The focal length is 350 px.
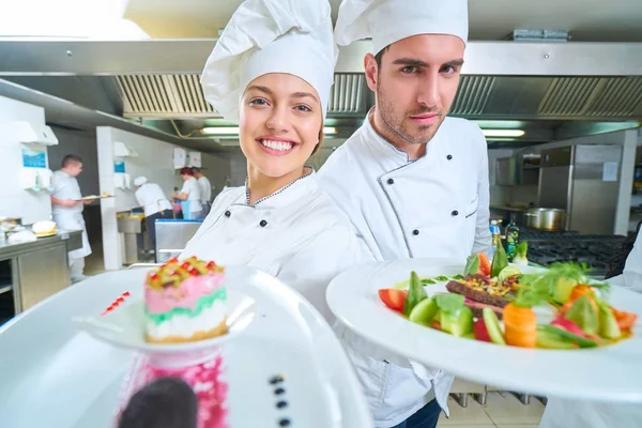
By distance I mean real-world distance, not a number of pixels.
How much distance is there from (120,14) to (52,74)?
924 mm

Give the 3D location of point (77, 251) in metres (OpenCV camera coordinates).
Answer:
(-4.13, 0.64, 5.88)

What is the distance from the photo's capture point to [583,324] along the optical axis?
27.1 inches

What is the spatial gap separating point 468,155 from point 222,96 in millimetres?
1098

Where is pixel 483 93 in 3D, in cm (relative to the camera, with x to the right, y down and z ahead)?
(182, -135, 389)

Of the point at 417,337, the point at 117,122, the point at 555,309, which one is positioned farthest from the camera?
the point at 117,122

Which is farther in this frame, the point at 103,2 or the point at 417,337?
the point at 103,2

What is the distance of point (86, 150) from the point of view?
11.4 metres

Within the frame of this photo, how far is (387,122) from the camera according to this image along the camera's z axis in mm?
1242

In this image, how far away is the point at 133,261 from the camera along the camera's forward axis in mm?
7523

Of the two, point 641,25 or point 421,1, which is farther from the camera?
point 641,25

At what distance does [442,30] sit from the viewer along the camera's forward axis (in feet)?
3.75

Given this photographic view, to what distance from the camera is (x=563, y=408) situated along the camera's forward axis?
1082 millimetres

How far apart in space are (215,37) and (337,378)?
3.32 meters

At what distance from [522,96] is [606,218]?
270 centimetres

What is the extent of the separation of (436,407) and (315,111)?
4.03 feet

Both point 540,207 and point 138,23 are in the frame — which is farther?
point 540,207

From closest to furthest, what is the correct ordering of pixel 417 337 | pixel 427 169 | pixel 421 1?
pixel 417 337, pixel 421 1, pixel 427 169

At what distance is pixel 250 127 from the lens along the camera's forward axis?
3.36 feet

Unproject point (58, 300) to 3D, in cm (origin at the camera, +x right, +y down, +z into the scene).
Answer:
(-58, 19, 76)

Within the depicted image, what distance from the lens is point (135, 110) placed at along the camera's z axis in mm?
4082

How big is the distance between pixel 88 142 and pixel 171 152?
3806 mm

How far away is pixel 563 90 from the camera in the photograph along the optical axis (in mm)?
3750
